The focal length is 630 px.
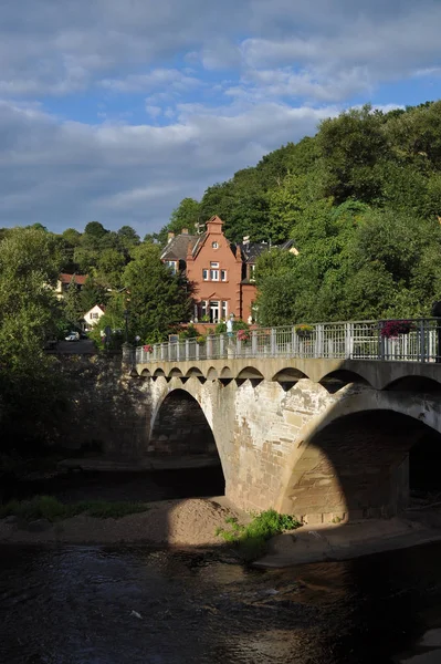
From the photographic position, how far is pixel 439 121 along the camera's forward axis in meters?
45.8

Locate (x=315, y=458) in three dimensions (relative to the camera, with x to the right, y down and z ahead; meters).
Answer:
(3.18, 4.23, 20.98)

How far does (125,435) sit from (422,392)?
32879 mm

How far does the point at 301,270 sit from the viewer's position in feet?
121

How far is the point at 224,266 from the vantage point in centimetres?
6084

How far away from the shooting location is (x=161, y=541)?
23.8 metres

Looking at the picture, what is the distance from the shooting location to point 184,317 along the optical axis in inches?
2219

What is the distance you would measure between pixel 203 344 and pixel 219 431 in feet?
14.5

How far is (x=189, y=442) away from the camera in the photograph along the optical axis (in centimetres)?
4284

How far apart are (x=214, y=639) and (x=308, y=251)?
1029 inches

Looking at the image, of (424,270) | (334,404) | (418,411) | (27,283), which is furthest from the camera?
(27,283)

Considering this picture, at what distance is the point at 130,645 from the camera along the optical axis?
15.1 metres

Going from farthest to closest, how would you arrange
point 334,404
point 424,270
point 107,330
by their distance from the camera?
point 107,330 > point 424,270 > point 334,404

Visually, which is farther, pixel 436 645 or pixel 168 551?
pixel 168 551

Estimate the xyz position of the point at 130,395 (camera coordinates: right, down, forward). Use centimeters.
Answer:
(-643, 457, 4506)

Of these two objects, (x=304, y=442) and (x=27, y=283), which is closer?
(x=304, y=442)

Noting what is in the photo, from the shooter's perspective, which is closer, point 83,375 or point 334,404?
point 334,404

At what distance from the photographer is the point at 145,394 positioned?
147 feet

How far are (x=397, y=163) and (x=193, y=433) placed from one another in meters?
24.0

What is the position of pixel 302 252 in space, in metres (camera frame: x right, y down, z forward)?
(4.98, -4.81, 38.19)

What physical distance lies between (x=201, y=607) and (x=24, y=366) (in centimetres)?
2161

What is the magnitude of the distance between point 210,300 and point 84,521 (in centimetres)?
3649

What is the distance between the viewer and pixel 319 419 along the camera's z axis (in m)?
19.1
